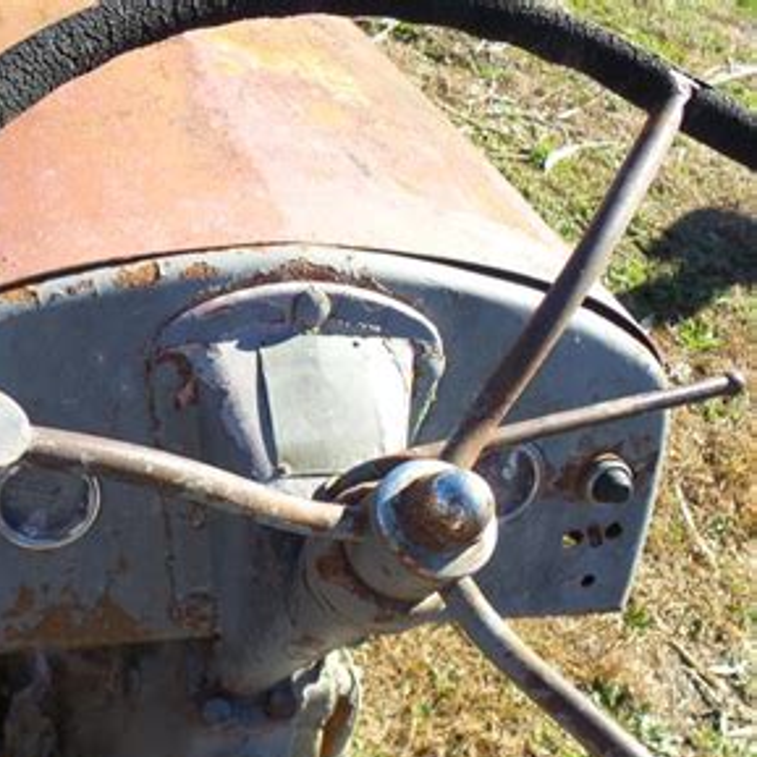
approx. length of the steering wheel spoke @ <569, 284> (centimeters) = 17.5
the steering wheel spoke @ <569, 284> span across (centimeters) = 1.3
